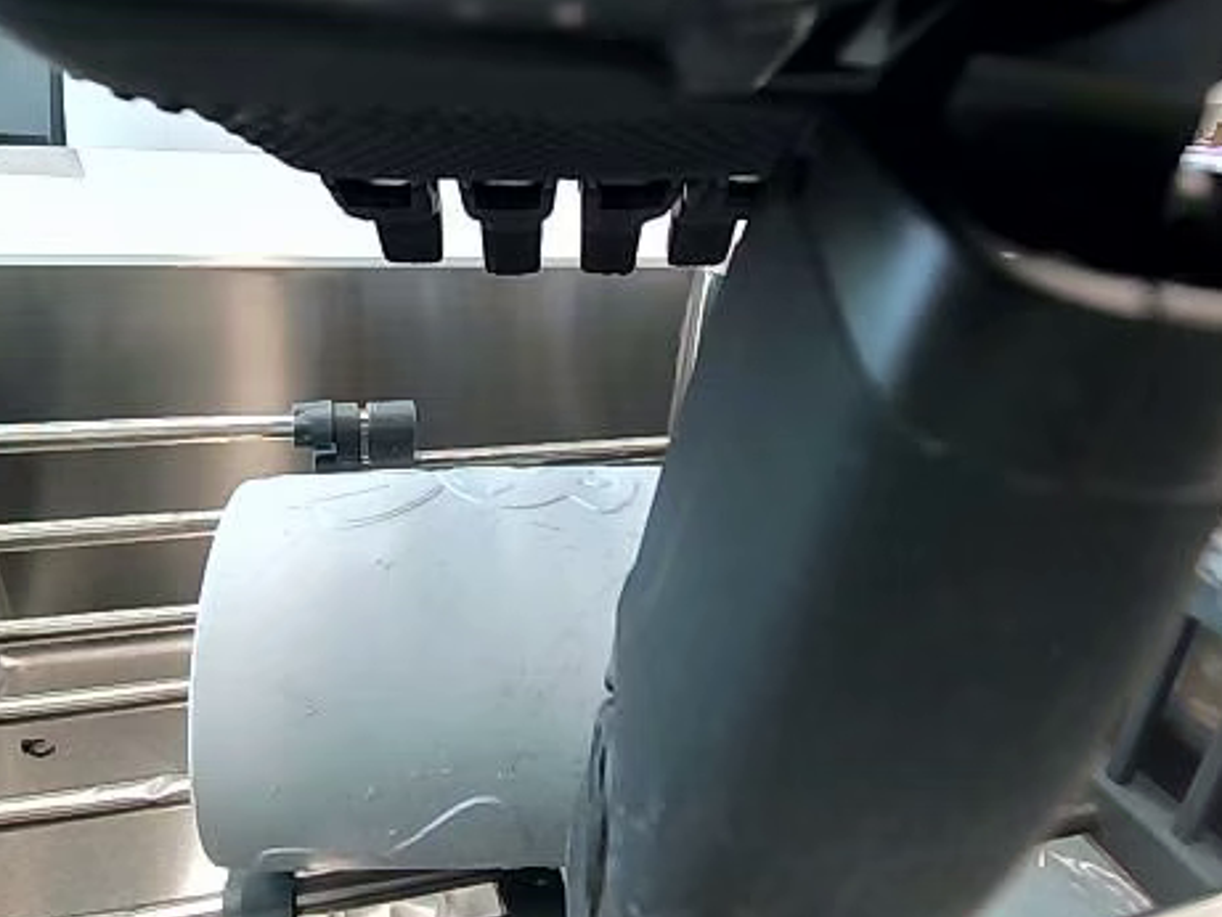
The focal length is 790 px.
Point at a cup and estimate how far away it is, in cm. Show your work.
Position in the image: (401, 677)
Edges: (422, 473), (422, 867)
Span in the image = 867 − 473 = 394 px
Real span ≈ 6.7 cm
Distance from the camera = focal length × real span ÷ span in the image = 790 × 6.7 ÷ 394 = 13.4 cm
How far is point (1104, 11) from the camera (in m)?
0.045
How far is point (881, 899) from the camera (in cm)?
6.7
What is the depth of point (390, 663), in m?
0.129
